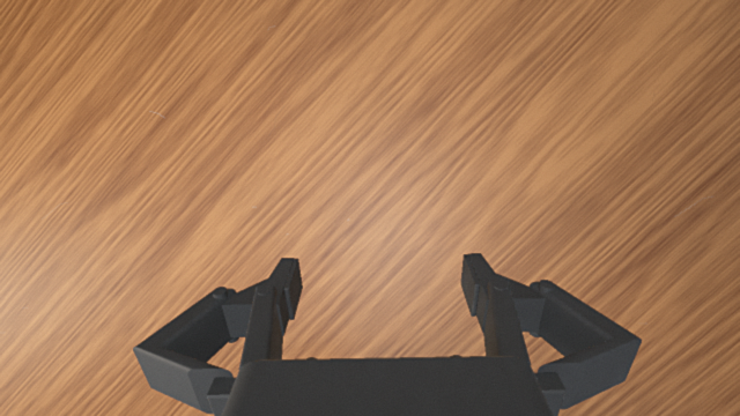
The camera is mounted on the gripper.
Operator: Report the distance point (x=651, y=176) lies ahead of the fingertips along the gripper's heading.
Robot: Around 0.072 meters
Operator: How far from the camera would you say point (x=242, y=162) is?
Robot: Around 0.227 meters
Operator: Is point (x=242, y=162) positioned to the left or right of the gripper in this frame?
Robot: Left
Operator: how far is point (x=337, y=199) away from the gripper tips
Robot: Around 0.086 meters
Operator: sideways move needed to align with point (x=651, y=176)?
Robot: Right: 0.152 meters
